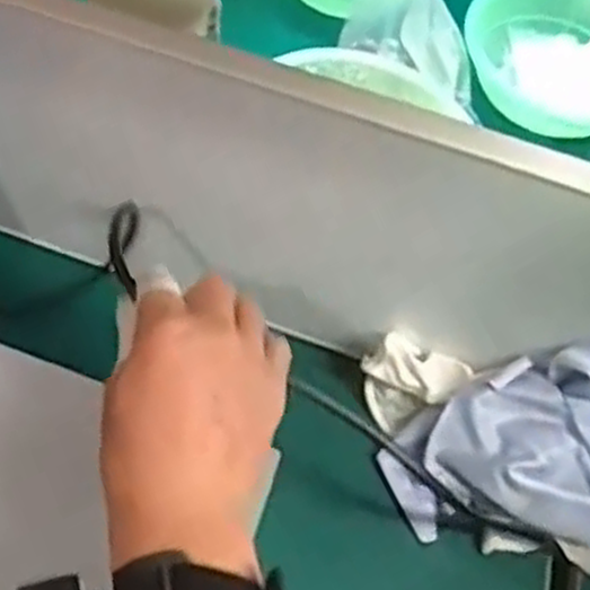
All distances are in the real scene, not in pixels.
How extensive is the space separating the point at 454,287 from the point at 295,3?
318mm

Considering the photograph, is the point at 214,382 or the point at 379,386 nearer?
the point at 214,382

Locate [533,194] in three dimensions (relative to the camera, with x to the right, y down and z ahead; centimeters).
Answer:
(13.3, -5.8, 52.9)

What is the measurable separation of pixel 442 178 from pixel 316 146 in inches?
3.02

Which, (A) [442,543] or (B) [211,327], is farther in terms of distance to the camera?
(A) [442,543]

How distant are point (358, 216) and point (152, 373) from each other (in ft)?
0.668

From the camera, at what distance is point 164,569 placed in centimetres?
34.3

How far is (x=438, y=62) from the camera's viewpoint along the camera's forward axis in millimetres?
664

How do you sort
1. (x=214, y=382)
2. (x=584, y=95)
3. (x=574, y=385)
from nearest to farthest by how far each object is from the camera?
(x=214, y=382)
(x=574, y=385)
(x=584, y=95)

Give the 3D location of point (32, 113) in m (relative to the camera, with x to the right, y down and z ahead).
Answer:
(-0.162, -0.112, 0.539)

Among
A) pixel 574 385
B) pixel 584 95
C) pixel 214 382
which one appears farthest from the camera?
pixel 584 95

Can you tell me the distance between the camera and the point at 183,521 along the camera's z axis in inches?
14.84

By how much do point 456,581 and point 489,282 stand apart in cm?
18.0

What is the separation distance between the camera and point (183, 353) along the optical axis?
39.6 centimetres

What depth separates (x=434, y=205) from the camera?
1.782 feet

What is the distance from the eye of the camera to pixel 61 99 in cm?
52.6

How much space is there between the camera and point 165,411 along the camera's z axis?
1.278 ft

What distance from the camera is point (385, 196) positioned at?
1.773 feet

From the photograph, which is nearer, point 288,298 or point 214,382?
point 214,382

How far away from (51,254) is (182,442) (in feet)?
0.869

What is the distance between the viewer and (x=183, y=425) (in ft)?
1.276

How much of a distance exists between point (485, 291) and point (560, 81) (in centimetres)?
27.9

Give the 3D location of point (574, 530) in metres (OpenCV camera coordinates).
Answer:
(0.158, 0.134, 0.546)
